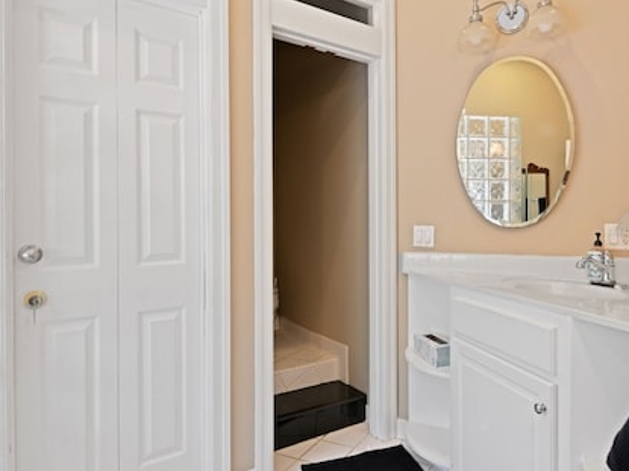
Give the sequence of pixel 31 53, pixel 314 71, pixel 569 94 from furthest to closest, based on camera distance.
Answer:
1. pixel 314 71
2. pixel 569 94
3. pixel 31 53

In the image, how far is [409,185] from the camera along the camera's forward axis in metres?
2.25

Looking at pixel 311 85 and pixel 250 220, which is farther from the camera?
pixel 311 85

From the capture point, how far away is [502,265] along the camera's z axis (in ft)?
6.63

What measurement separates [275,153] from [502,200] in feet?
6.86

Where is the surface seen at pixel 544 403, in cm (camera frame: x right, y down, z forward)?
(71, 52, 130)

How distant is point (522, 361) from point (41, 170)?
5.62 ft

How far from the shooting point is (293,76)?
3314 mm

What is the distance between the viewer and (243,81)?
190 cm

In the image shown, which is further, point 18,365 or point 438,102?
point 438,102

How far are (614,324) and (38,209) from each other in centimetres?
182

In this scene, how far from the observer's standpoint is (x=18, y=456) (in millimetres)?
1642

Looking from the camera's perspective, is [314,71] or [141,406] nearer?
[141,406]

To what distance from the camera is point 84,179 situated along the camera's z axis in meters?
1.70

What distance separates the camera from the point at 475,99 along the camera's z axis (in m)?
2.08

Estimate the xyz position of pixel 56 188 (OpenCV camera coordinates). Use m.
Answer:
(-0.86, -0.16, 1.66)

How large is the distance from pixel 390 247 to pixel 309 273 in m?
1.11

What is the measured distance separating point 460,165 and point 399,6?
89cm

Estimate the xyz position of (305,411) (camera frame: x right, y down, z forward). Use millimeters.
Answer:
(-33, 924, 2419)

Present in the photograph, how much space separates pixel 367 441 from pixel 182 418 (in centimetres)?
95

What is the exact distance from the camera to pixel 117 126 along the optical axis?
1.74 metres

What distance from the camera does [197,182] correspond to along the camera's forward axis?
6.15ft

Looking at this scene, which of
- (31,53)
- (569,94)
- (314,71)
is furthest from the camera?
(314,71)
